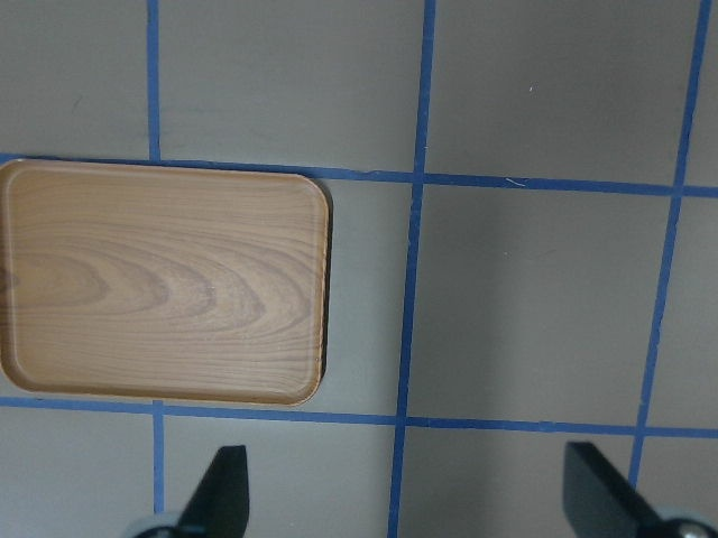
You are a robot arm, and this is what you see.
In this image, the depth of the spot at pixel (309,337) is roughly 20.0 inches.
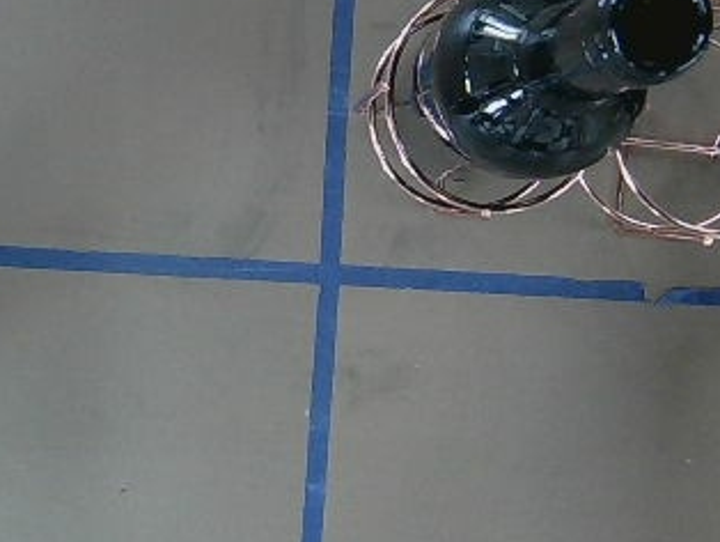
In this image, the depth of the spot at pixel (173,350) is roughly 19.9 inches.
